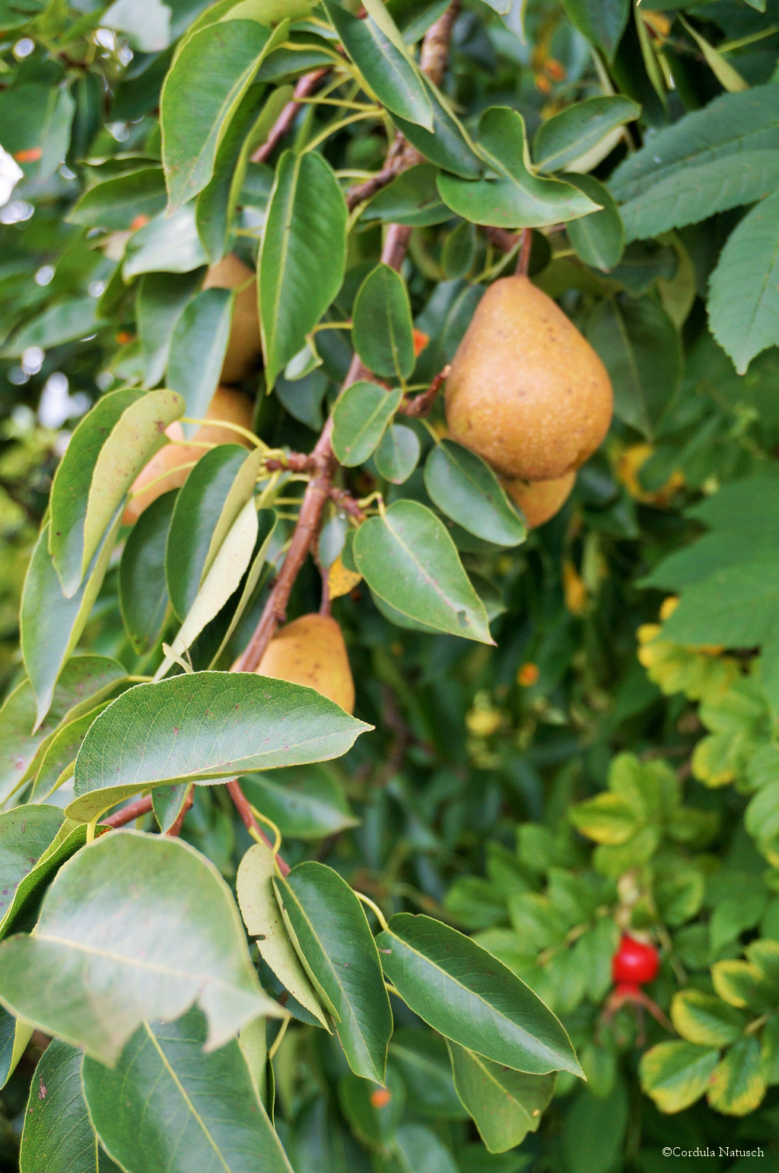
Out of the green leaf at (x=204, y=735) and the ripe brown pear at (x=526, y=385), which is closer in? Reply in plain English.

The green leaf is nearer the lens.

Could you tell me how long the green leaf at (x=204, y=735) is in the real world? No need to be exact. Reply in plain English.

Maybe 9 centimeters.

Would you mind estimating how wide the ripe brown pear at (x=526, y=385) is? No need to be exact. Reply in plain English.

6 centimeters

